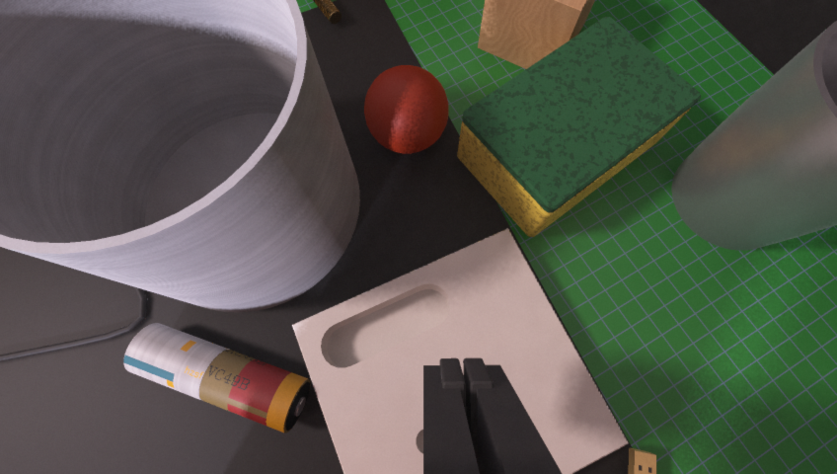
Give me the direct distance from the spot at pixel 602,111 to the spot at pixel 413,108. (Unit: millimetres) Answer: about 80 millimeters
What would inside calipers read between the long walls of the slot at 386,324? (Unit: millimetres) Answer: about 18 millimeters
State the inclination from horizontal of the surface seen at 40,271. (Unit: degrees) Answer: about 0 degrees
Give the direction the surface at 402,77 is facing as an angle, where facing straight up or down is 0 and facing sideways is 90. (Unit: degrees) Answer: about 10 degrees
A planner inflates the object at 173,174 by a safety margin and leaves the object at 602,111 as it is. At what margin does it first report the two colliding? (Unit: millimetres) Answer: about 51 millimeters
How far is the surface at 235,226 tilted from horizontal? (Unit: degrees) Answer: about 90 degrees
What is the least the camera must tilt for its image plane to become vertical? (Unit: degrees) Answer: about 71 degrees
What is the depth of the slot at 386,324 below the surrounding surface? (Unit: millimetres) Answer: about 12 millimeters
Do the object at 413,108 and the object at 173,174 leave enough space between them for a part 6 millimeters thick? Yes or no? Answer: yes
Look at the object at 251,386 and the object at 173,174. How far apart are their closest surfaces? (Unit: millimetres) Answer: about 12 millimeters
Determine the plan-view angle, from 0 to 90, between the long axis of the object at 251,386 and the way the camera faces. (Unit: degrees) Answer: about 68 degrees
